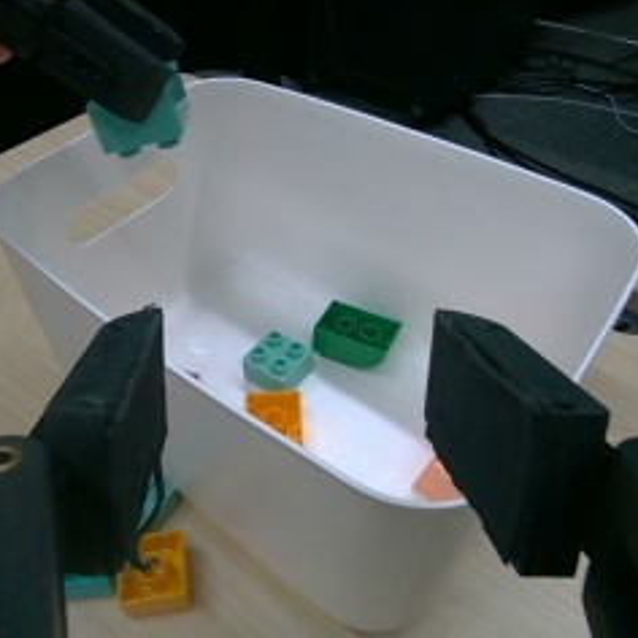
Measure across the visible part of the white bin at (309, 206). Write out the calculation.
Physical size ~ 20.6 cm
Edge pixels: (168, 468), (390, 126)
Size in pixels = sqrt((390 - 168)**2 + (468 - 126)**2) = 408 px
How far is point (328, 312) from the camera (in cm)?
37.5
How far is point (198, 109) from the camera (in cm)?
35.7
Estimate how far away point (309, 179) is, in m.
0.359
